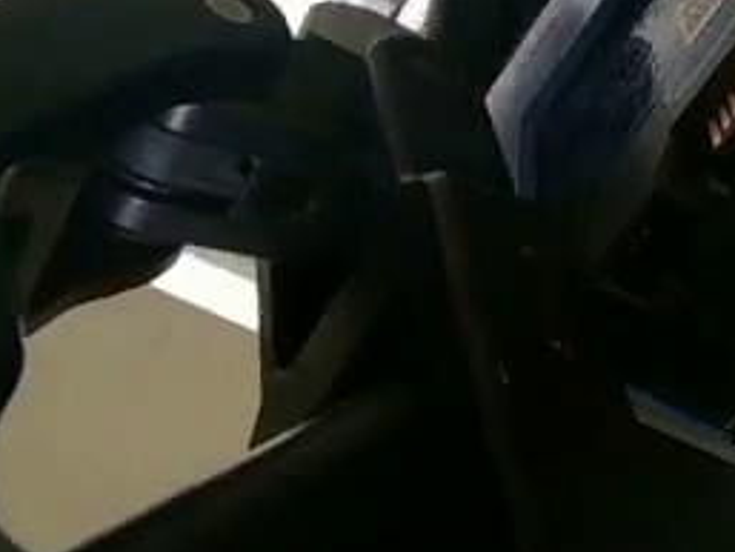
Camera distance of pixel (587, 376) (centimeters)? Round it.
8 cm

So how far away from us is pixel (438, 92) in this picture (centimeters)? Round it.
11 cm

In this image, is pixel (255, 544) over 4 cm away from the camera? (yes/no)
Yes

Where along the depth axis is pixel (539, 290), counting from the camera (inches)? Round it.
3 in

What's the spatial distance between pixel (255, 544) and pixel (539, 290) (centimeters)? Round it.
3 cm

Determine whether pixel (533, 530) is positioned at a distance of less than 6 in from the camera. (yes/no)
Yes

